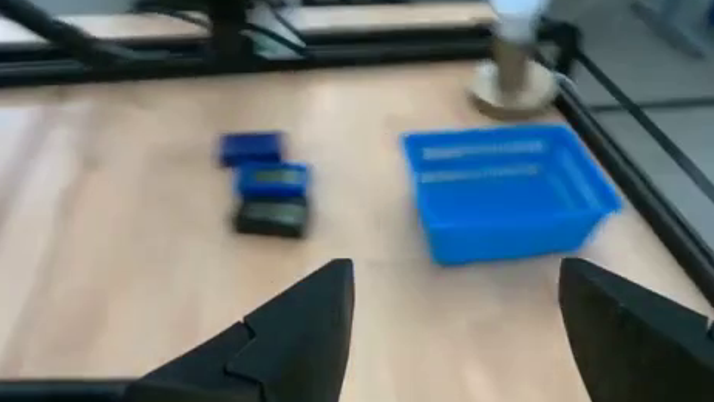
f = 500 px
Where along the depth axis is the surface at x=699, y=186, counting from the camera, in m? About 1.783 metres from the camera.
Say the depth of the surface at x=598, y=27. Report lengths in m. Depth: 2.799 metres.
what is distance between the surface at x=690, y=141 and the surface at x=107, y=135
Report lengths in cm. Around 222.2 centimetres, point to point.
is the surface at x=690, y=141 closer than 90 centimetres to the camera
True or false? false
